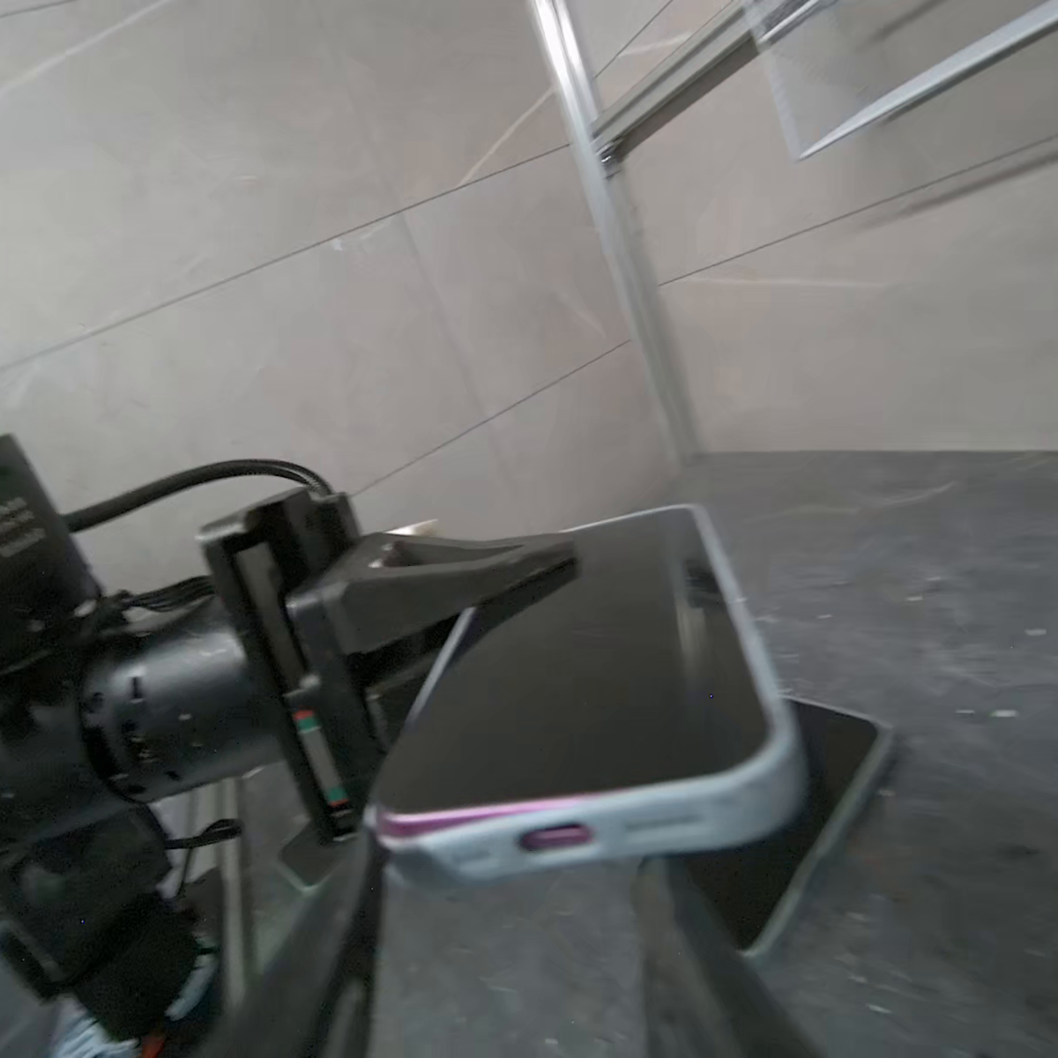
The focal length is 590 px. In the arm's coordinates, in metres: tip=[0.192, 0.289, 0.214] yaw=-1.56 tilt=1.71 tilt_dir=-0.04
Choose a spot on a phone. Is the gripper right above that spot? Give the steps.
Phone: at (600, 733)
Going straight down, the gripper lands at: (502, 868)
Gap right in the image ≈ 0.021 m
Gap up in the image ≈ 0.014 m
Image right, in the arm's axes = (cos(yaw), sin(yaw)) = (cos(-1.56), sin(-1.56)) = (0.011, -1.000)
Image up, in the arm's axes = (-sin(yaw), cos(yaw)) = (1.000, 0.011)
Move = gap right × image right + gap up × image up = 0.021 × (0.011, -1.000) + 0.014 × (1.000, 0.011) = (0.014, -0.021) m
Target = tip + move = (0.192, 0.289) + (0.014, -0.021) = (0.206, 0.268) m
Distance to move = √(0.014² + (-0.021)²) = 0.025 m
Lined up (within 0.02 m)? 0.025 ≥ 0.02, so no
